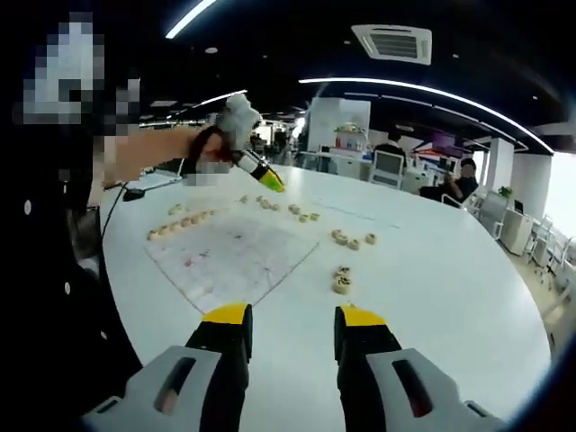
From the camera, how far is point [269, 256]? Round it. It's about 0.3 m away.
Which is nearer to the camera, would you say: point [373, 63] or point [139, 283]? I'd say point [139, 283].
Looking at this photo, is point [322, 68] farther from the camera than point [434, 305]? Yes or no? Yes.
How far is point [396, 139] from me, looking through this camera? Round it. Approximately 2.3 m.
Point [269, 256] from point [322, 68], distance? Round it. It comes to 4.1 m.
the camera and point [202, 112] more than 2 m apart? Yes or no? Yes.
Please give distance of point [202, 112] from point [396, 139]. Round it. My estimate is 5.5 m.
